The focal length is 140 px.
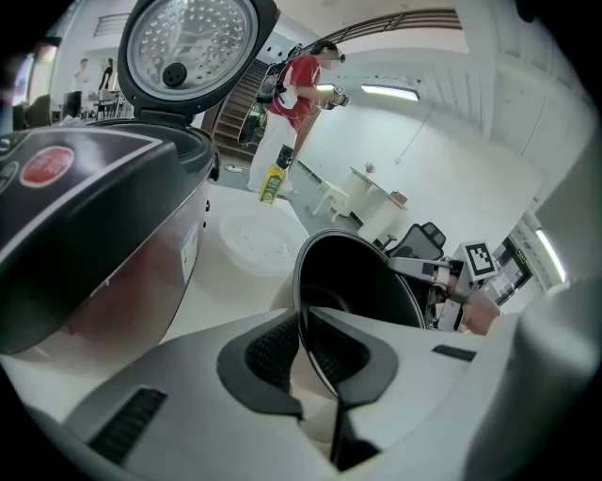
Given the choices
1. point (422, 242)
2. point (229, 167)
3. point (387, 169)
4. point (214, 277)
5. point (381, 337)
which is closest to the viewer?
point (381, 337)

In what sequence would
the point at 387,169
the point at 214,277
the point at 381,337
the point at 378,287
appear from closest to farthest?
the point at 381,337
the point at 378,287
the point at 214,277
the point at 387,169

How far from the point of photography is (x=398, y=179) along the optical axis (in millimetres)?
1955

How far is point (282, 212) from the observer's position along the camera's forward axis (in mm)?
404

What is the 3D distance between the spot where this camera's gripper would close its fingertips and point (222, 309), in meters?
0.18

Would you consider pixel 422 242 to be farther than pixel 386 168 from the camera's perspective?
No

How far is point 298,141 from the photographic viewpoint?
6.838 ft

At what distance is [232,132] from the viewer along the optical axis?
2.01 meters

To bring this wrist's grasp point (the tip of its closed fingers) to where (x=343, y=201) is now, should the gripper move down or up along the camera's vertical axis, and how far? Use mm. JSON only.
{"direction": "up", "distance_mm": 558}

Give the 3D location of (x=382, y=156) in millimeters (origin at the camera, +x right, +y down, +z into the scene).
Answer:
(1454, -1498, 2134)

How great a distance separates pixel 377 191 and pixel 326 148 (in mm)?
1806

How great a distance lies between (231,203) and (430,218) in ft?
7.79

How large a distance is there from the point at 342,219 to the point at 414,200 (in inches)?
46.33

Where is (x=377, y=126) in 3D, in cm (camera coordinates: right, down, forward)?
(148.6, -221.3, 213.2)

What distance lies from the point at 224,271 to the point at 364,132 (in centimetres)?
339.9

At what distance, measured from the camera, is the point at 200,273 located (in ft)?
0.73

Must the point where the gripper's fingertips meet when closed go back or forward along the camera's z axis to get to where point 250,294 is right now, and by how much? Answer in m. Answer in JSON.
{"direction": "forward", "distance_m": 0.134}

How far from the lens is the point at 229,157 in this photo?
1.93 m

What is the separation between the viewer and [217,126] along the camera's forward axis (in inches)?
70.78

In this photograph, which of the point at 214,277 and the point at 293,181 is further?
the point at 293,181

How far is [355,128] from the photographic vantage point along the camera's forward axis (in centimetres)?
250.4

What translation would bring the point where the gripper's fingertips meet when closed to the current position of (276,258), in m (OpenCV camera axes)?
(-0.066, -0.009, 0.214)

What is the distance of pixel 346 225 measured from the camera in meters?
2.21

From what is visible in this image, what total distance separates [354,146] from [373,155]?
1.806ft

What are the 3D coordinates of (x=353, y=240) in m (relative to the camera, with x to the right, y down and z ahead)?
(0.068, 0.001, 0.180)

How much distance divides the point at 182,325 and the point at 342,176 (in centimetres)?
321.8
